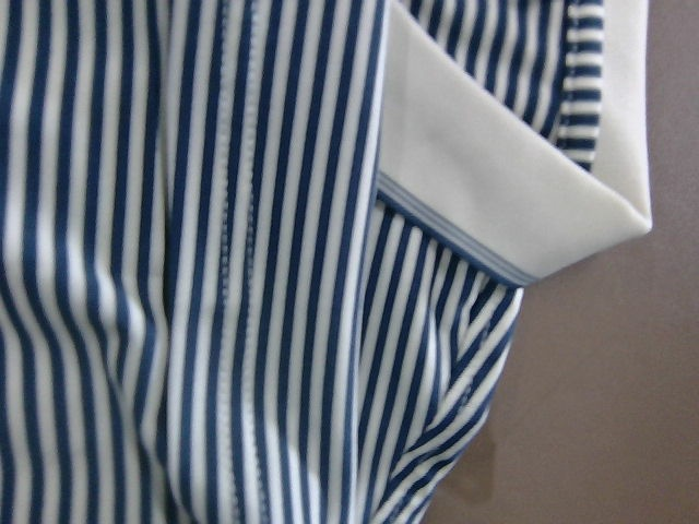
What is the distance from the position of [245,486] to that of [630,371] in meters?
0.128

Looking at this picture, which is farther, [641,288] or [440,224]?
[641,288]

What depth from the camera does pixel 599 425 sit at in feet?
0.548

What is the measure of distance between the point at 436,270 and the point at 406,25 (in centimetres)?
6.7

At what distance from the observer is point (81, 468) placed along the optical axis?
0.128 meters

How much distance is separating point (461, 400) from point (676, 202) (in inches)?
3.86

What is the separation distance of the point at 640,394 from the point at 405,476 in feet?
0.283

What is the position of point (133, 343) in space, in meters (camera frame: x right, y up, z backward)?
(-0.053, -0.020, -0.123)

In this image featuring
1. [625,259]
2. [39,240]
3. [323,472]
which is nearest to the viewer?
[39,240]

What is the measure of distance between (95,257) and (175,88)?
4.5 centimetres

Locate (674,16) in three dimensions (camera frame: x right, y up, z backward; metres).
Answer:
(0.102, 0.077, -0.158)

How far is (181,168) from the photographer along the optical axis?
0.405ft

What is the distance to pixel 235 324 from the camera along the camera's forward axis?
0.427 ft

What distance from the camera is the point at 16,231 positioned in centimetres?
11.5

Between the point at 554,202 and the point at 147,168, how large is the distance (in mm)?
108

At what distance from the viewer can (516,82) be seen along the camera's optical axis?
0.469ft

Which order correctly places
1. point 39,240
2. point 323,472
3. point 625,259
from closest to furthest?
1. point 39,240
2. point 323,472
3. point 625,259

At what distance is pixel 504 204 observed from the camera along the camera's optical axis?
140 millimetres

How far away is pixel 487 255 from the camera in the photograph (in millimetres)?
143

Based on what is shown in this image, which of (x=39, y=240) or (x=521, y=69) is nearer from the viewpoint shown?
(x=39, y=240)

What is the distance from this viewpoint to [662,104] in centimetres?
16.1

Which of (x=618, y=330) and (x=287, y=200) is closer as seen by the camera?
(x=287, y=200)

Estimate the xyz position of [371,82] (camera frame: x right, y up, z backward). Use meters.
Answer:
(0.005, 0.045, -0.127)
